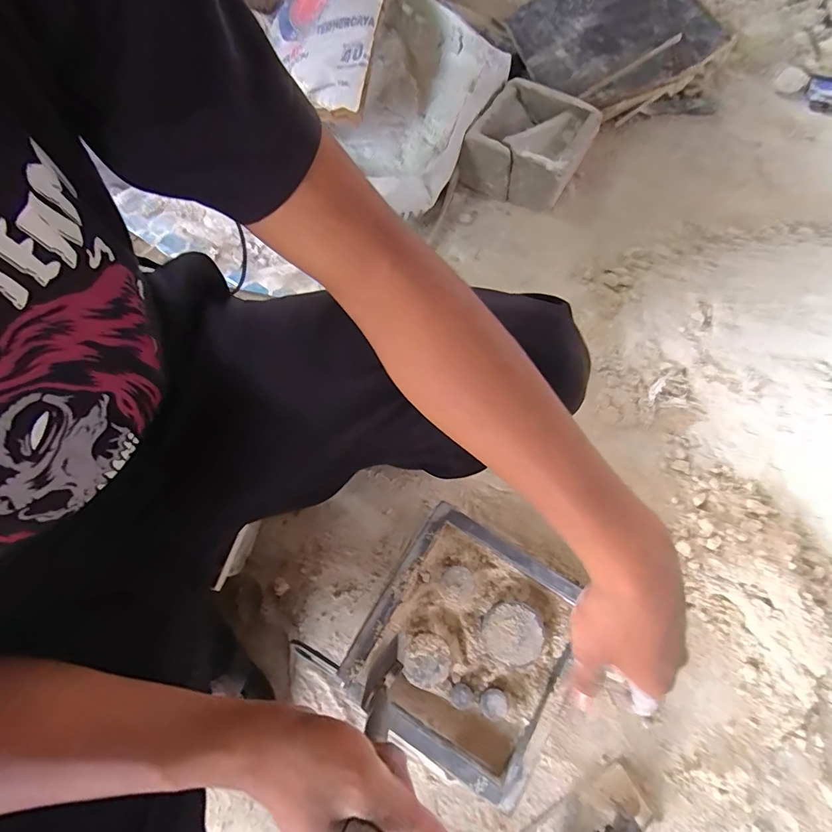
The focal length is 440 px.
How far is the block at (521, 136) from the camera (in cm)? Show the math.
Edges: (557, 90), (495, 200)
Real size ~ 24.2 cm
Apparent size = sqrt((557 - 495)**2 + (200 - 90)**2) = 126 px
Distance from the camera = focal length * real size / apparent size = 440 * 24.2 / 126 = 84.5 cm
